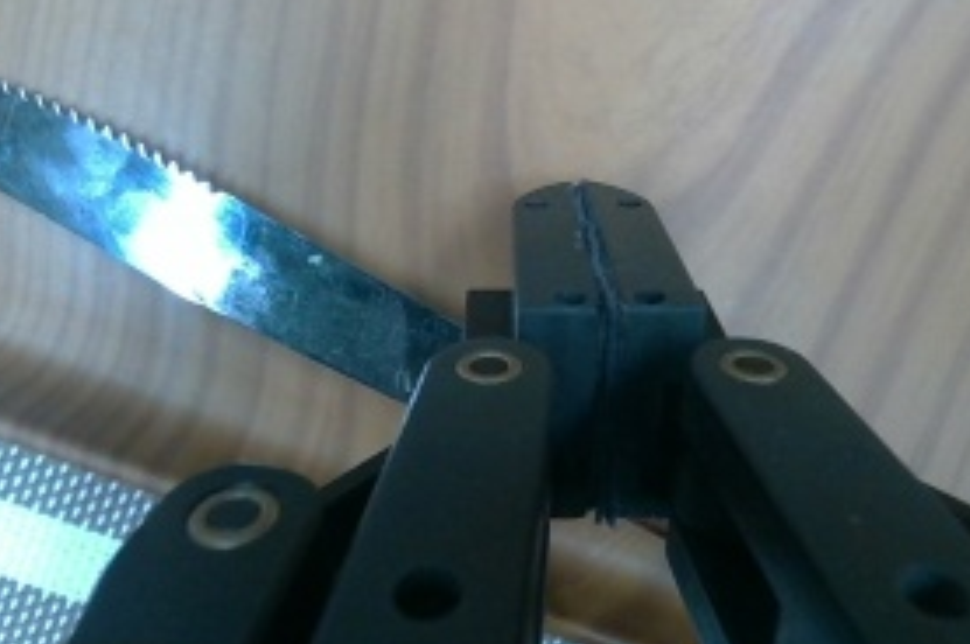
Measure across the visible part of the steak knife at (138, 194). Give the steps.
True size ≈ 1.5 cm
Edge pixels: (106, 250), (160, 156)
Size in the image = √((160 - 106)² + (250 - 156)²) = 108 px
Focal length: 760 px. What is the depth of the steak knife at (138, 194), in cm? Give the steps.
Distance from the camera = focal length × true size / size in the image = 760 × 1.5 / 108 = 10.6 cm
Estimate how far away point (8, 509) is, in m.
0.11
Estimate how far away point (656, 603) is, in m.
0.11
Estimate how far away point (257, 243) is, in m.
0.10
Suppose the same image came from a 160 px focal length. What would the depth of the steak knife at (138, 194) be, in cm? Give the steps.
Distance from the camera = focal length × true size / size in the image = 160 × 1.5 / 108 = 2.2 cm
